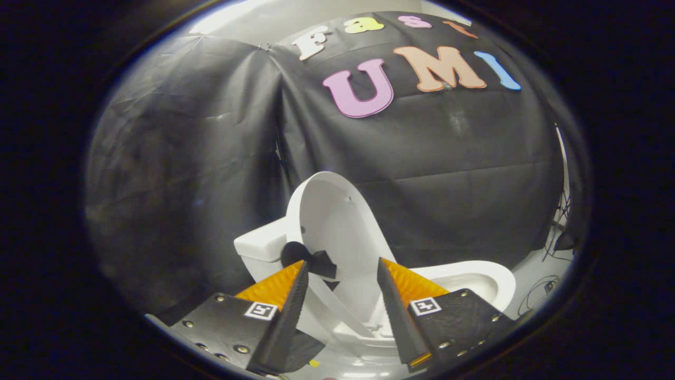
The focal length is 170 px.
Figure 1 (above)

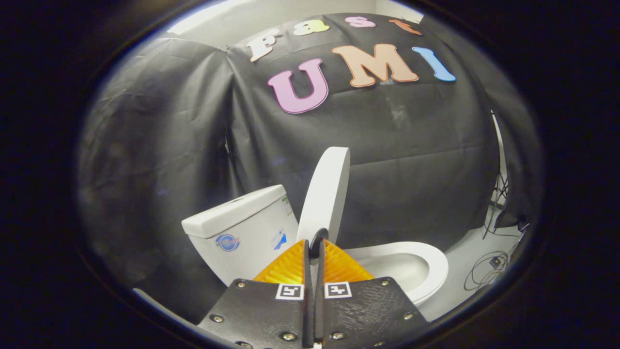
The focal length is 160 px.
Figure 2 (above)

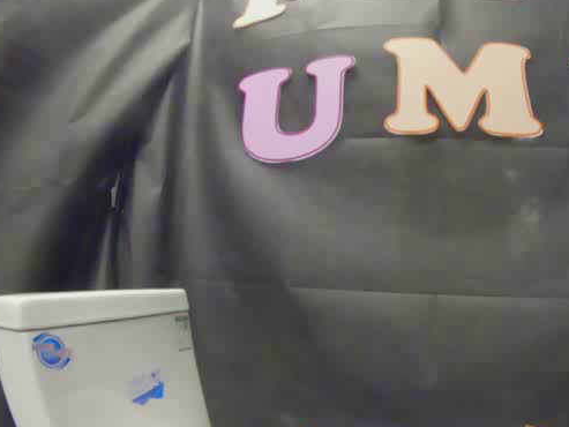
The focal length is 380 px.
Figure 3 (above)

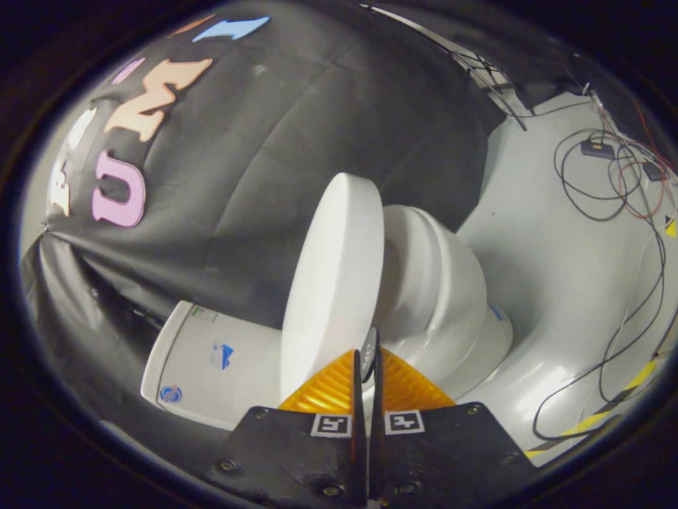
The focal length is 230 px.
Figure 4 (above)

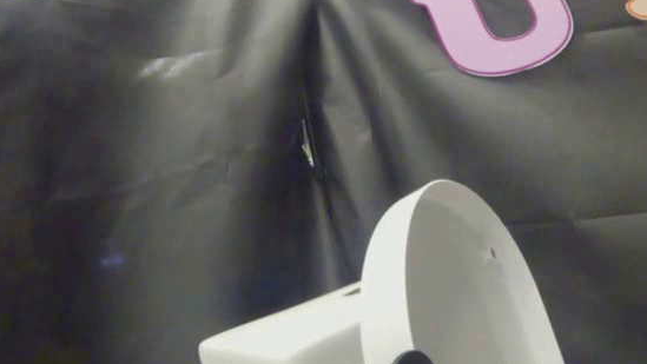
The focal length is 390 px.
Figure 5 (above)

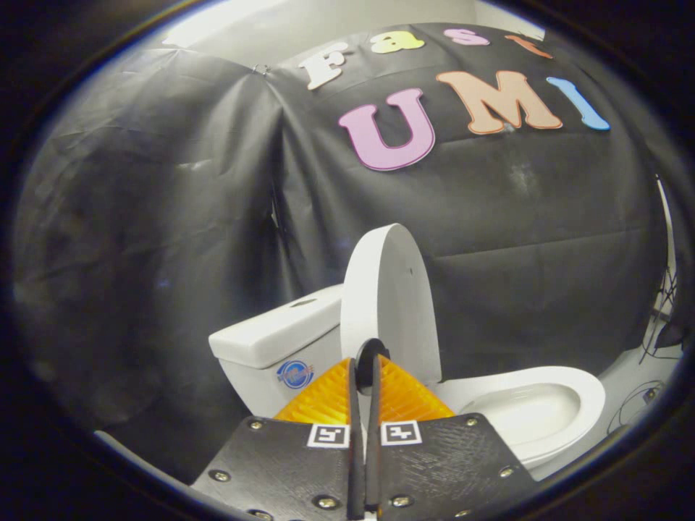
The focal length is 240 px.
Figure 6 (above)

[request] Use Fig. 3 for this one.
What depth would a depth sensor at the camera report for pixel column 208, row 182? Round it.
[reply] 99 cm
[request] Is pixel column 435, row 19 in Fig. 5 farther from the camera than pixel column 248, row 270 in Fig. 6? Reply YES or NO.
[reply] YES
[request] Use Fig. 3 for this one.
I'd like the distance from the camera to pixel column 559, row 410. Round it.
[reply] 51 cm
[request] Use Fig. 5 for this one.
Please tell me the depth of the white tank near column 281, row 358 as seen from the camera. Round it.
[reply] 18 cm
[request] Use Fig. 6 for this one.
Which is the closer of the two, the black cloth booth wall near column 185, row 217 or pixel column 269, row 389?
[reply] Pixel column 269, row 389
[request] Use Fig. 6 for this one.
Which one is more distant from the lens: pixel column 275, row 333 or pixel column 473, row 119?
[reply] Pixel column 473, row 119
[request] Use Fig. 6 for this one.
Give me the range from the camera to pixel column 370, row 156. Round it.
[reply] 73 cm
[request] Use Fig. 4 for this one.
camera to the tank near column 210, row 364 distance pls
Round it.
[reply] 36 cm
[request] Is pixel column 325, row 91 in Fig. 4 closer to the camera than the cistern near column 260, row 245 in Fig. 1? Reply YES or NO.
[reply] NO
